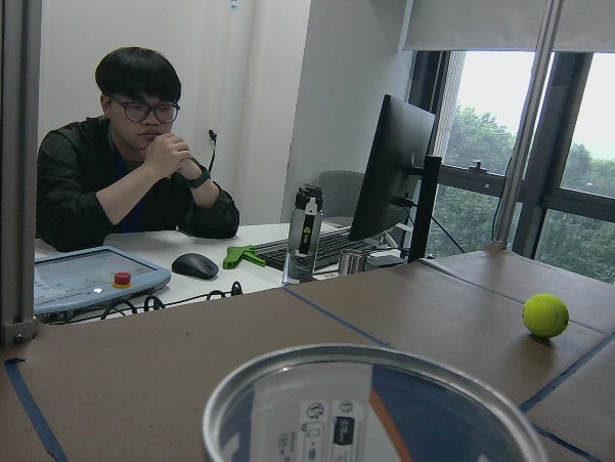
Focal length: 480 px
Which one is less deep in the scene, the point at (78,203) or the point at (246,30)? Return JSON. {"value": "point at (78,203)"}
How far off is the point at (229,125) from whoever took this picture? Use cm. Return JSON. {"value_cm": 263.3}
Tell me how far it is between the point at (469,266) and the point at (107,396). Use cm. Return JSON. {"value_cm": 86.7}
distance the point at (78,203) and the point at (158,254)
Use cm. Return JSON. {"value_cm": 21.6}
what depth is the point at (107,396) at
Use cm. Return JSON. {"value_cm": 44.3}
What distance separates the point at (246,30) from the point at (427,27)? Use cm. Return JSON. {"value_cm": 103.6}
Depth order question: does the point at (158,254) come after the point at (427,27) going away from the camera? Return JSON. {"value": false}
